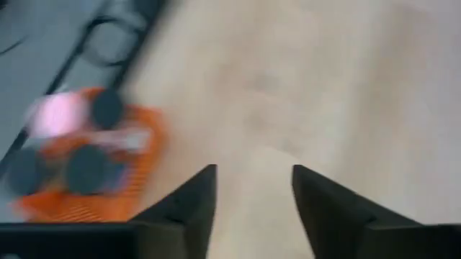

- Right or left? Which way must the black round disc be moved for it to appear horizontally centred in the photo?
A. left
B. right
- B. right
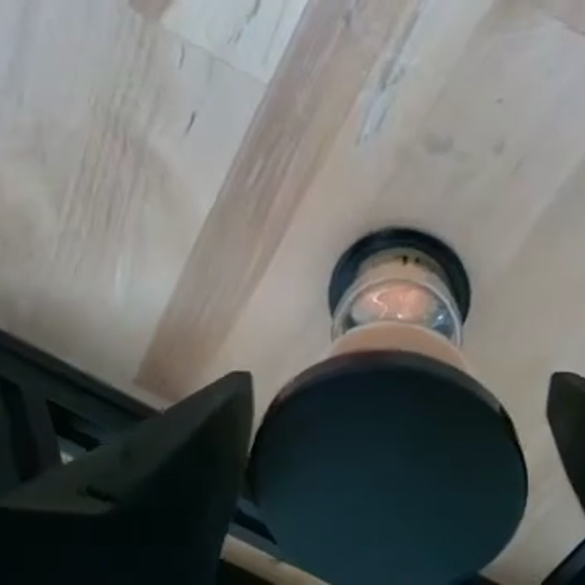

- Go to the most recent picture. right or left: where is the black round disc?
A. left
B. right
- B. right
